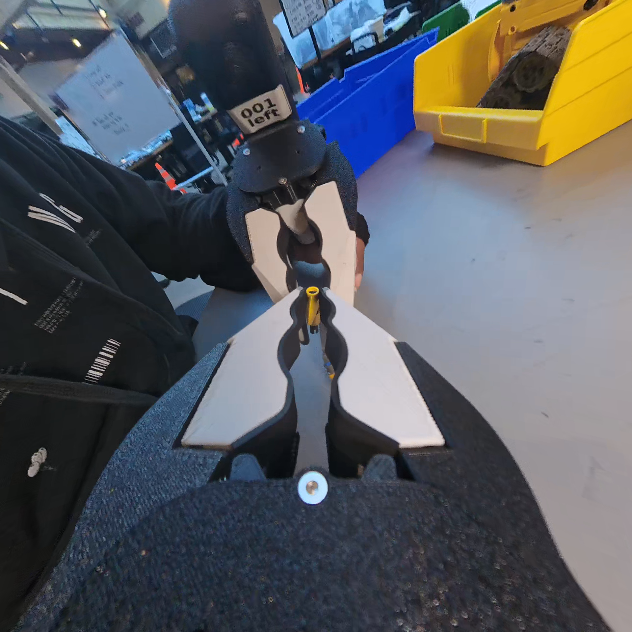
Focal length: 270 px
- Which is the closer of the two, the blue bin at (369, 113) or the short yellow peg at (313, 304)? Use a full sentence.
- In the depth comparison of the blue bin at (369, 113) and the short yellow peg at (313, 304), the closer one is the short yellow peg.
- I'd like the distance from the camera to pixel (268, 59). Tell me briefly.
- The depth of pixel (268, 59) is 14.4 centimeters.
- Give the 3D distance separating the blue bin at (369, 113) and the short yellow peg at (313, 304). Use a full sentence.
- Measured point to point, the blue bin at (369, 113) and the short yellow peg at (313, 304) are 39.2 centimeters apart.
- I need the actual distance from pixel (403, 280) to pixel (141, 159), not the on-screen one. Use a full sentence.
- Measured in 3D, the distance from pixel (403, 280) to pixel (141, 159) is 339.3 centimeters.
